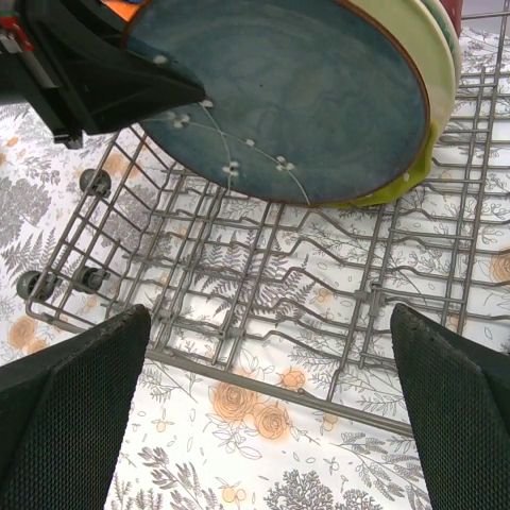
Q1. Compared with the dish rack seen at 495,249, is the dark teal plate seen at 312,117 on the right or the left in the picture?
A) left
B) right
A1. A) left

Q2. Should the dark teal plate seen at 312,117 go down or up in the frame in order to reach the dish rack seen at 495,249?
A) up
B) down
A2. B) down

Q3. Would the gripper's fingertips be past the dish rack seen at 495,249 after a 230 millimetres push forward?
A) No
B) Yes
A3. B) Yes

